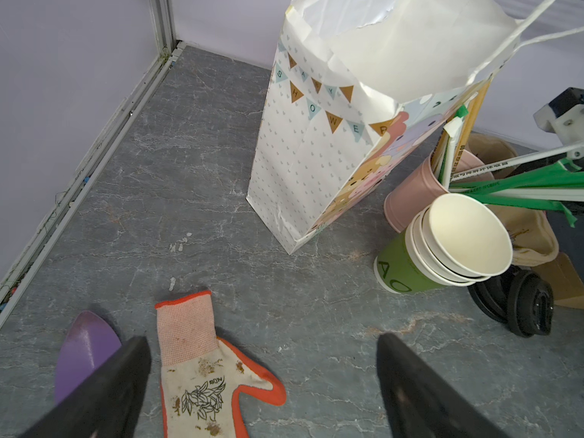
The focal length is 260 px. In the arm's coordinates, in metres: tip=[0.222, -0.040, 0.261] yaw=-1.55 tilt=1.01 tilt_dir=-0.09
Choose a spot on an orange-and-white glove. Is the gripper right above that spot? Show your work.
Orange-and-white glove: at (208, 372)
Going straight down, the gripper lands at: (224, 362)
Gap right in the picture ~ -0.017 m
Gap up in the picture ~ -0.010 m
Picture right, in the arm's axes = (cos(yaw), sin(yaw)) = (cos(-1.55), sin(-1.55)) = (0.021, -1.000)
Picture up, in the arm's axes = (-sin(yaw), cos(yaw)) = (1.000, 0.021)
Move = gap right * picture right + gap up * picture up = -0.017 * (0.021, -1.000) + (-0.010) * (1.000, 0.021) = (-0.010, 0.017) m
Goal = tip + move = (0.222, -0.040) + (-0.010, 0.017) = (0.212, -0.023) m
Length of the move = sqrt((-0.010)**2 + 0.017**2) = 0.01972 m
Lined up (within 0.02 m)? 0.01972 < 0.02, so yes
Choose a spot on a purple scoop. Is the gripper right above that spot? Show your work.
Purple scoop: at (91, 343)
Going straight down, the gripper lands at: (224, 362)
Gap right in the picture ~ -0.152 m
Gap up in the picture ~ 0.018 m
Picture right, in the arm's axes = (cos(yaw), sin(yaw)) = (cos(-1.55), sin(-1.55)) = (0.021, -1.000)
Picture up, in the arm's axes = (-sin(yaw), cos(yaw)) = (1.000, 0.021)
Move = gap right * picture right + gap up * picture up = -0.152 * (0.021, -1.000) + 0.018 * (1.000, 0.021) = (0.015, 0.152) m
Goal = tip + move = (0.222, -0.040) + (0.015, 0.152) = (0.237, 0.112) m
Length of the move = sqrt(0.015**2 + 0.152**2) = 0.153 m
Lined up (within 0.02 m)? 0.153 >= 0.02, so no
